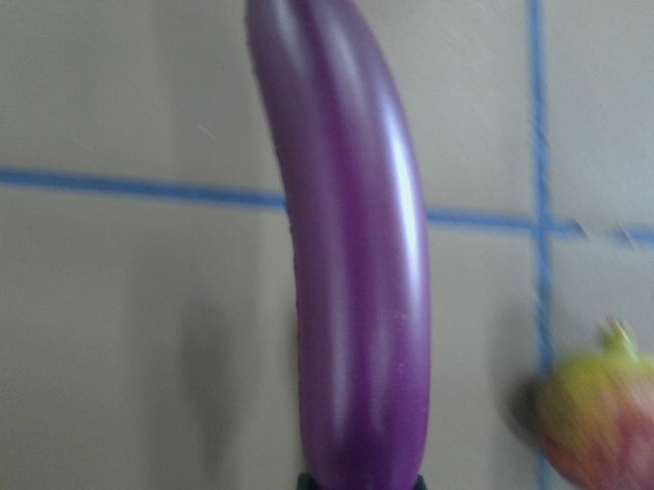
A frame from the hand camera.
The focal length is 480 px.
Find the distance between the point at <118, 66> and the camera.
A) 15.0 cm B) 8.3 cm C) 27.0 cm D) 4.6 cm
C
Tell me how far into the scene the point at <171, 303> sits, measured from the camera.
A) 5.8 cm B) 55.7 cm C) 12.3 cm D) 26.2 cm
D
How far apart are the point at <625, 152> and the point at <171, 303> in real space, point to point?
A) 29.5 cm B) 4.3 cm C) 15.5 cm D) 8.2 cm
A
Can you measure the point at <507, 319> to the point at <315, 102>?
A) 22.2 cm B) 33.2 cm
A
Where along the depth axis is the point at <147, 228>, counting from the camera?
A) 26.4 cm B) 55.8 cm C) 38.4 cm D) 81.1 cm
A
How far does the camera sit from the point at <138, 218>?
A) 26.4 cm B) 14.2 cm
A
